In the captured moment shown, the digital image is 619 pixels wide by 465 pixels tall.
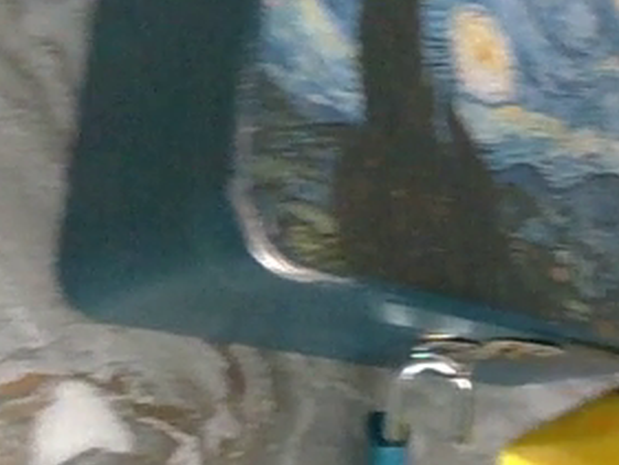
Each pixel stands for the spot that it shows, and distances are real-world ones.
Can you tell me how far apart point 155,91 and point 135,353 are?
2.55 inches

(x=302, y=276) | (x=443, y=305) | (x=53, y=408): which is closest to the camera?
(x=302, y=276)

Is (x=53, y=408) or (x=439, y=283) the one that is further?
(x=53, y=408)

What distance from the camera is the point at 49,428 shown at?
19.3cm

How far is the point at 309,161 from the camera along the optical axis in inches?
6.02

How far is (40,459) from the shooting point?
190 millimetres

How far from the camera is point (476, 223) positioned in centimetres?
17.8

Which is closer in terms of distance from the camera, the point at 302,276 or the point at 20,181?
the point at 302,276

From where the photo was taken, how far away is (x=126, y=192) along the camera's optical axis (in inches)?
7.00

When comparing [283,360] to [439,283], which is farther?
[283,360]

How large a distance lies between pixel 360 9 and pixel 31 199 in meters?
0.09

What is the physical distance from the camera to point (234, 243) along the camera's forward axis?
0.476 feet

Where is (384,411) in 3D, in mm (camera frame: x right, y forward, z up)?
(22, 251, -52)

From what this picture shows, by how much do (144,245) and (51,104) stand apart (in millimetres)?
59

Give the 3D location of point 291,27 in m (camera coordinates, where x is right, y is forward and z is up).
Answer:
(-0.003, 0.157, 0.037)

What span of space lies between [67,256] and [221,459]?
0.06 metres

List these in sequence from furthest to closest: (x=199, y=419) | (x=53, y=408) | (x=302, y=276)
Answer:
1. (x=199, y=419)
2. (x=53, y=408)
3. (x=302, y=276)

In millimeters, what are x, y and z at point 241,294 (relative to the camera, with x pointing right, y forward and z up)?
(-12, 165, -11)

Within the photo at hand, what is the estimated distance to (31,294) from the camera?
0.20m

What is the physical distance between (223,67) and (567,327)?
3.77 inches

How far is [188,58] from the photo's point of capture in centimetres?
16.8

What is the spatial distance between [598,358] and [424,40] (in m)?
0.09

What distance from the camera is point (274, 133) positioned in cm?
14.9
